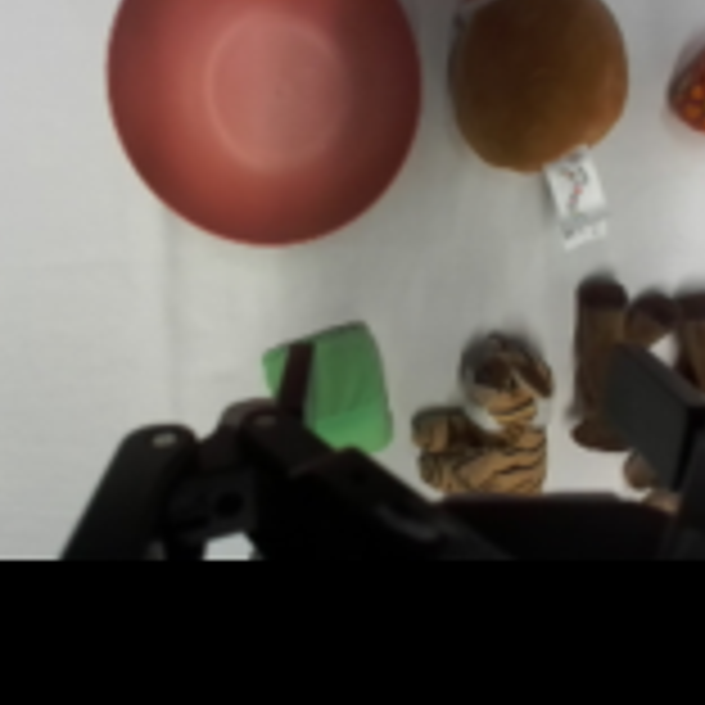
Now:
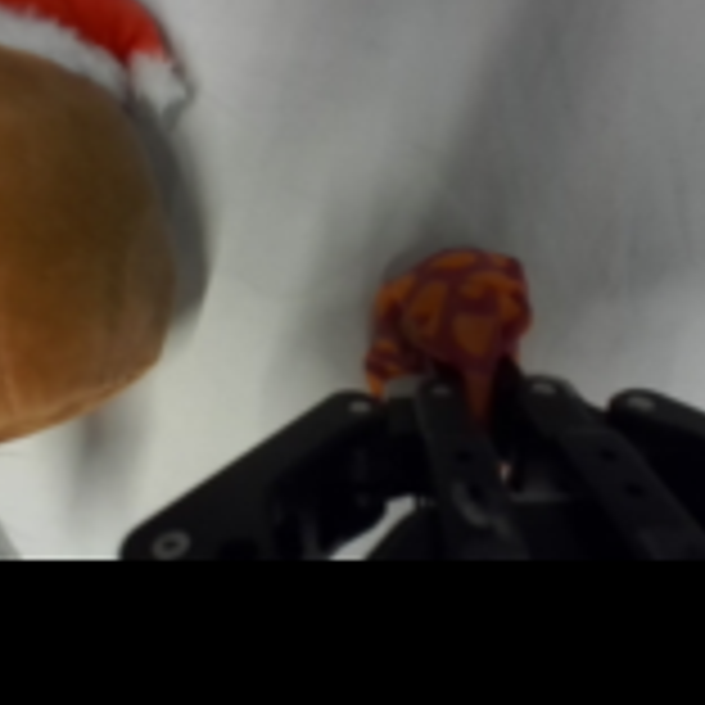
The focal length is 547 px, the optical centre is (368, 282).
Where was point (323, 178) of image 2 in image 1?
[656, 20]
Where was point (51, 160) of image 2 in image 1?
[606, 22]
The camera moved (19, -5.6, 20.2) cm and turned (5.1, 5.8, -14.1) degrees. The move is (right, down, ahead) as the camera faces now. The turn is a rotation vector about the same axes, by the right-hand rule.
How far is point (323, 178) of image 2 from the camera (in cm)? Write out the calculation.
In image 1: (656, 20)
Lens distortion: small
Without the rotation = (656, 20) rotated by (-5.1, -5.8, 14.1) degrees = (626, 153)
Shift in x = 626 - 323 = 303 px
Pixels from centre = 626 - 368 = 258 px
Depth = (focal length · move right - pixels from centre · move ahead) / shift = (547 · 19 - 258 · 20.2) / 303 = (10393 - 5211.6) / 303 = 5181.4 / 303 = 17.1 cm
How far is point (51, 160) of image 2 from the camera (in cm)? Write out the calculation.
In image 1: (606, 22)
Lens distortion: small
Without the rotation = (606, 22) rotated by (-5.1, -5.8, 14.1) degrees = (582, 142)
Shift in x = 582 - 51 = 531 px
Pixels from centre = 582 - 368 = 214 px
Depth = (focal length · move right - pixels from centre · move ahead) / shift = (547 · 19 - 214 · 20.2) / 531 = (10393 - 4322.8) / 531 = 6070.2 / 531 = 11.4 cm
